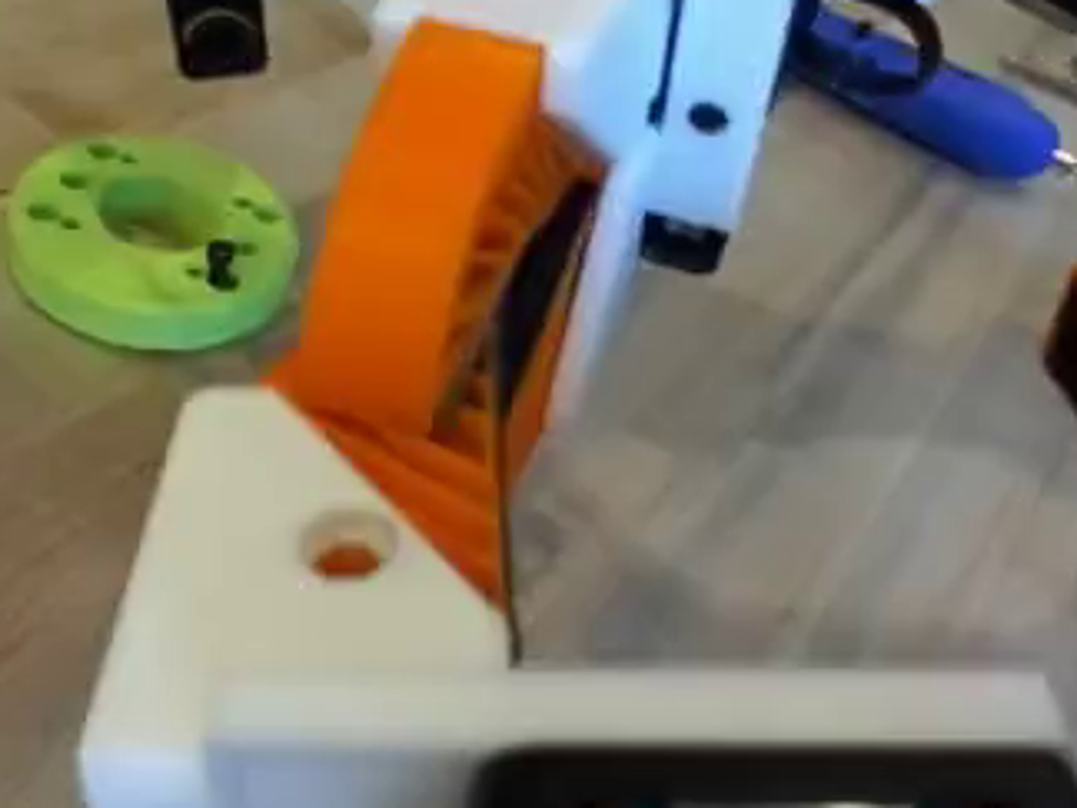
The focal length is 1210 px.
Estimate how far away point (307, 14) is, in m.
0.554
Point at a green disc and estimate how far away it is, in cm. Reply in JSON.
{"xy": [154, 231], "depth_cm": 40.3}
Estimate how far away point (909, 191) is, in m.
0.612
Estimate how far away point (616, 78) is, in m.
0.193
